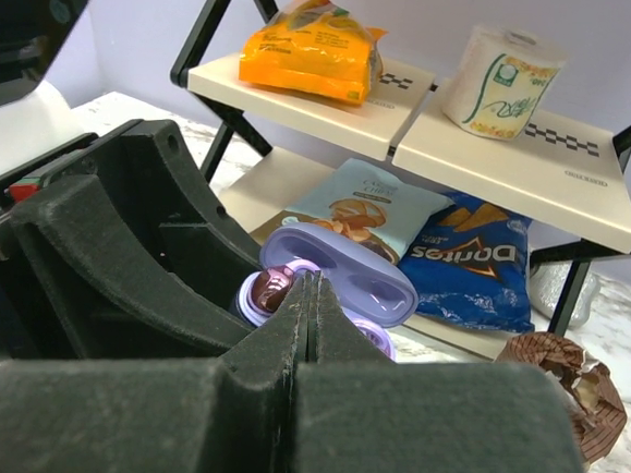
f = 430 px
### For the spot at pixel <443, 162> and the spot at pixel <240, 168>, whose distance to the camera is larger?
spot at pixel <240, 168>

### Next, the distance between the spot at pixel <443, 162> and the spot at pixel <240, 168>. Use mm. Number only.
431

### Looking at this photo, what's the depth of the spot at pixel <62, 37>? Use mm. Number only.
119

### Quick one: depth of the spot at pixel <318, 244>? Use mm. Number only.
153

